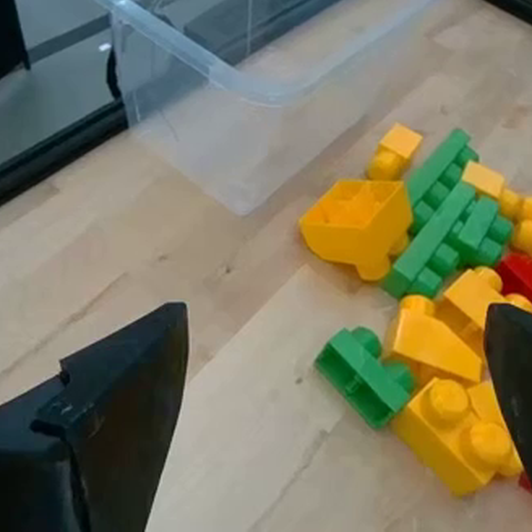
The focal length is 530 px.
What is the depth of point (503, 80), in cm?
62.3
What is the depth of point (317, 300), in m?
0.408
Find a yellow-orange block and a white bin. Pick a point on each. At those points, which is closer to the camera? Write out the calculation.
Yellow-orange block: at (356, 223), depth: about 39.6 cm
White bin: at (261, 31), depth: about 56.2 cm
Depths: 39.6 < 56.2
Closer to the camera: yellow-orange block
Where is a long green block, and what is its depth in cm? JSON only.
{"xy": [427, 240], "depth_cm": 41.8}
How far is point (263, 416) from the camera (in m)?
0.350
